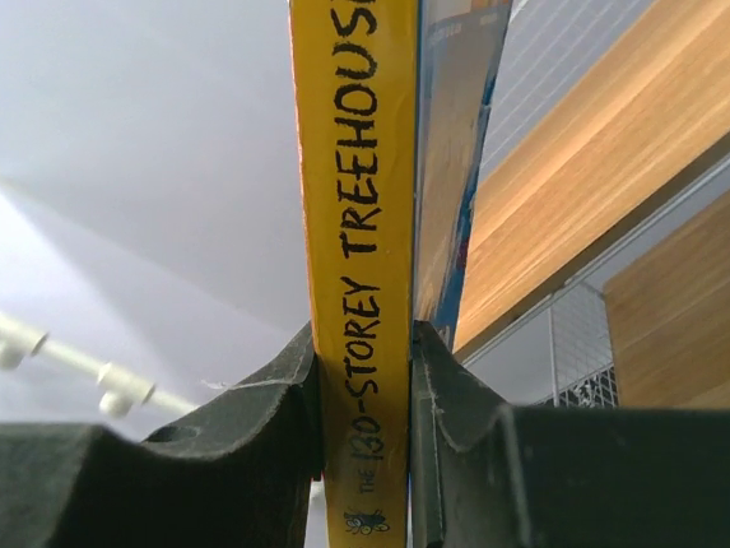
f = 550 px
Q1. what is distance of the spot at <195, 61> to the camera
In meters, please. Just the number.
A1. 0.68

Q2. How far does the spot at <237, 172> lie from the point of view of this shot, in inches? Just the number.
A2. 31

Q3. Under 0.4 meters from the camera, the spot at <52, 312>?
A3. no

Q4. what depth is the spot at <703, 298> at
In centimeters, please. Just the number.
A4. 40

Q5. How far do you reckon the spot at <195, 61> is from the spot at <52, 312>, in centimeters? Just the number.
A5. 43

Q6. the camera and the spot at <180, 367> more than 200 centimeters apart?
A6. no

